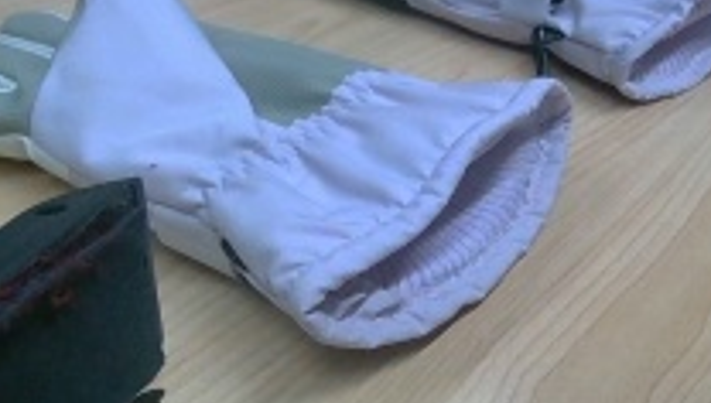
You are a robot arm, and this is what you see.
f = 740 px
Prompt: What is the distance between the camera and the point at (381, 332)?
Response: Roughly 17.2 cm

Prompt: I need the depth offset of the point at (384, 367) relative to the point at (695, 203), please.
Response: Roughly -4.5 cm

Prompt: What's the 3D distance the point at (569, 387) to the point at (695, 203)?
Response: Roughly 9.1 cm

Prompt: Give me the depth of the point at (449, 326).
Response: Roughly 18.7 cm

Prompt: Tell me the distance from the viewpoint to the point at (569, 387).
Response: Roughly 16.7 cm

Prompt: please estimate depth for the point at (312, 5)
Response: Roughly 39.1 cm

